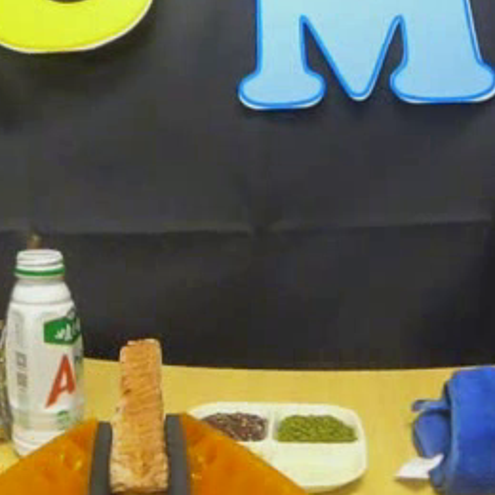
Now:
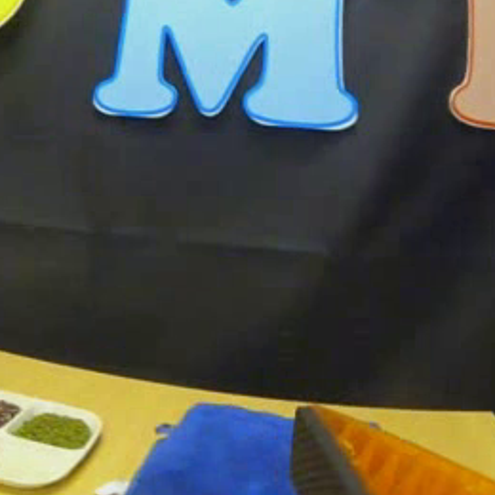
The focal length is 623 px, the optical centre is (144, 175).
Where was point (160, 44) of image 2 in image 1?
[300, 34]
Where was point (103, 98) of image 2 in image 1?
[249, 93]
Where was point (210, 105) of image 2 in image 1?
[359, 89]
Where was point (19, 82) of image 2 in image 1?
[150, 86]
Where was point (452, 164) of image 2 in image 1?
out of view
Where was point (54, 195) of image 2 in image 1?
[218, 195]
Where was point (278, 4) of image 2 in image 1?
out of view
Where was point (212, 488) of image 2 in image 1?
out of view
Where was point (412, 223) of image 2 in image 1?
out of view
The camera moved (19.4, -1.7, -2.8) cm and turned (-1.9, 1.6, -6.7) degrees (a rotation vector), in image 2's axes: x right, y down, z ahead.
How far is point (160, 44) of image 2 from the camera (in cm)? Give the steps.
Same point in image 1: (300, 34)
Lens distortion: too large to triangulate
Depth by eye ≈ 81.8 cm
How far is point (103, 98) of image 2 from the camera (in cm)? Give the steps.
Same point in image 1: (249, 93)
Lens distortion: too large to triangulate
Depth by eye ≈ 82.8 cm
